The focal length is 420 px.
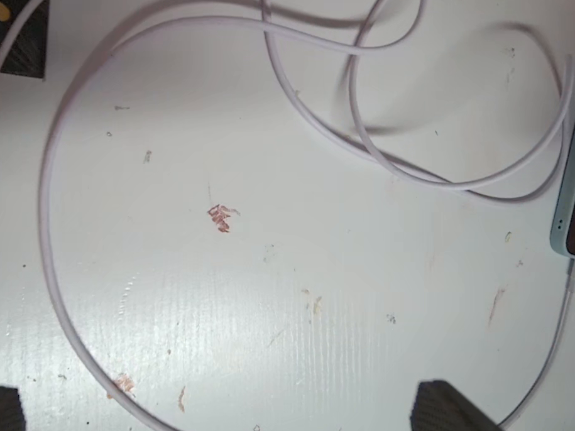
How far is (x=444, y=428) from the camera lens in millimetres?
96

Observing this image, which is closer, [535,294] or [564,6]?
[564,6]

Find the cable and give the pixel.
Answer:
(64, 316)

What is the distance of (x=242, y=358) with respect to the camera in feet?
0.796

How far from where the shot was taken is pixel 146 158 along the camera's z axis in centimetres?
19.4

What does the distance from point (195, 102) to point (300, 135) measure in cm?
6.4

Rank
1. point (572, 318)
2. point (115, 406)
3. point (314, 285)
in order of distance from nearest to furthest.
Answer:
point (115, 406), point (314, 285), point (572, 318)

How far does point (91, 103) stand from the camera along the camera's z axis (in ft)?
0.580

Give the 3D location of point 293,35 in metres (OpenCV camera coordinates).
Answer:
(0.002, -0.091, 0.222)

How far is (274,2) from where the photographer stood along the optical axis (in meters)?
0.215

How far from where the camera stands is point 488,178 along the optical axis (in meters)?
0.315

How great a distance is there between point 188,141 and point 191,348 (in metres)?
0.102

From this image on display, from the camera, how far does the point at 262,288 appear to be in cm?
24.2

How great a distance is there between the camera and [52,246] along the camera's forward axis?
17.9 centimetres

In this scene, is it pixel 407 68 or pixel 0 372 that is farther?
pixel 407 68

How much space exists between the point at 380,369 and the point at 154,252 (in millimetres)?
170

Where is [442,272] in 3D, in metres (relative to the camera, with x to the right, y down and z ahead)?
(0.100, 0.033, 0.314)

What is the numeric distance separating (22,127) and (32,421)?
4.95 inches
